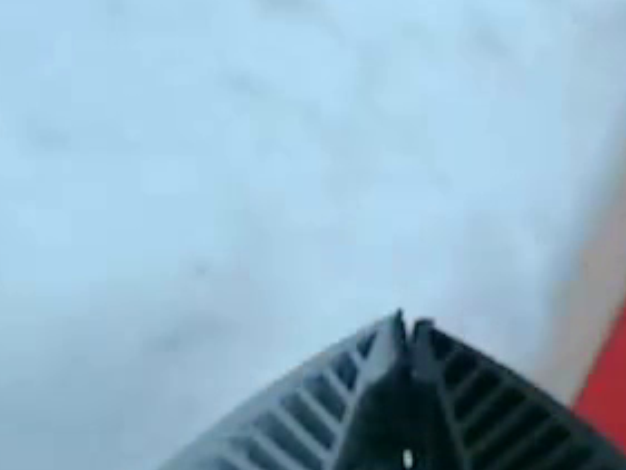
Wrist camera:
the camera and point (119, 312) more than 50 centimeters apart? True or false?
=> False.
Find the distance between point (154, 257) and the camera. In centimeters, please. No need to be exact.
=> Looks like 20 centimeters.
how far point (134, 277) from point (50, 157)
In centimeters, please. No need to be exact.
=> 3 centimeters
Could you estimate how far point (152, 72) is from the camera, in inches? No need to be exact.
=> Roughly 8 inches from the viewpoint.
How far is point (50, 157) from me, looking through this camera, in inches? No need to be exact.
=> About 8 inches.
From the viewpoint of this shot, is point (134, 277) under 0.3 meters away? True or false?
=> True.
